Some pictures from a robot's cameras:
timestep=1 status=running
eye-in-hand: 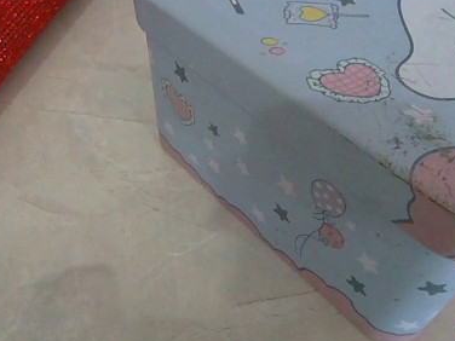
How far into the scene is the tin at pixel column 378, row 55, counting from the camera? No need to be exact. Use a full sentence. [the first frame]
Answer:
The estimated depth of the tin at pixel column 378, row 55 from the camera is 12 cm.
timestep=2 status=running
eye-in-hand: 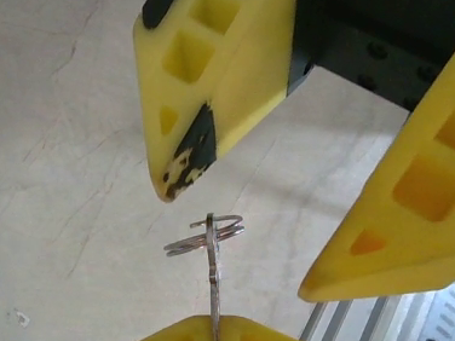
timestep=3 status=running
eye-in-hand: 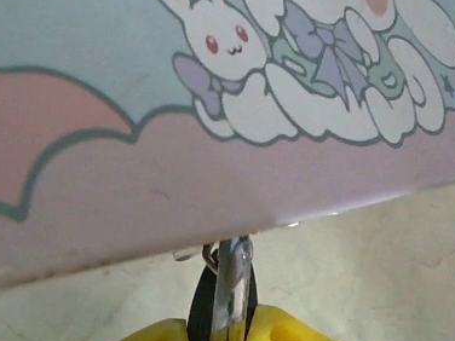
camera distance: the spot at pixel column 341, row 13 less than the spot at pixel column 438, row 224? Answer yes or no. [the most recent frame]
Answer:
yes
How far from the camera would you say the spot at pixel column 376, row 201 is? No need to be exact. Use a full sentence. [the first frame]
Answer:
The picture puts the spot at pixel column 376, row 201 at a depth of 11 cm.
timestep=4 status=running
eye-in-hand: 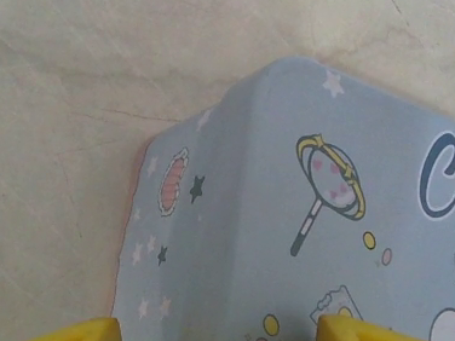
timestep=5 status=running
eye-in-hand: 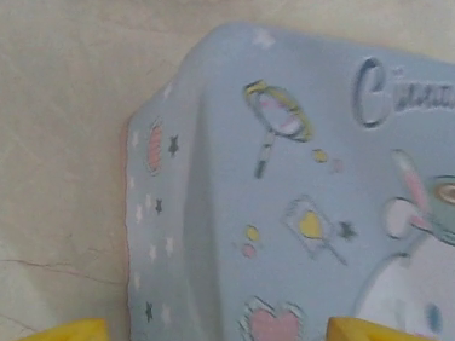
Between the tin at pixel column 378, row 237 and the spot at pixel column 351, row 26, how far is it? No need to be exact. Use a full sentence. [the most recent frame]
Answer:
As the crow flies, the spot at pixel column 351, row 26 to the tin at pixel column 378, row 237 is 16 cm.
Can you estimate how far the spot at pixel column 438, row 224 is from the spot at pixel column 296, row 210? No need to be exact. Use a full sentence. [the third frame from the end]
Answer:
In the real scene, the spot at pixel column 296, row 210 and the spot at pixel column 438, row 224 are separated by 23 cm, point to point.
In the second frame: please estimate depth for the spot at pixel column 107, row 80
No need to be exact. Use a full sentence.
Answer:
Seen from the camera, the spot at pixel column 107, row 80 lies at a depth of 30 cm.
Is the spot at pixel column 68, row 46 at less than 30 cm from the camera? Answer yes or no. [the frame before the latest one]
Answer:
yes
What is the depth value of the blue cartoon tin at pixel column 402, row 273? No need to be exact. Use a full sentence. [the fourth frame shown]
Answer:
The blue cartoon tin at pixel column 402, row 273 lies at roughly 11 cm from the camera.
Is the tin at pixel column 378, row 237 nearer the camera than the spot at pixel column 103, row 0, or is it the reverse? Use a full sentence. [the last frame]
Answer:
Measured from the camera, the closer of the tin at pixel column 378, row 237 and the spot at pixel column 103, row 0 is the tin at pixel column 378, row 237.
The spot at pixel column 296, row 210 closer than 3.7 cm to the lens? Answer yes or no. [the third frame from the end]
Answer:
no
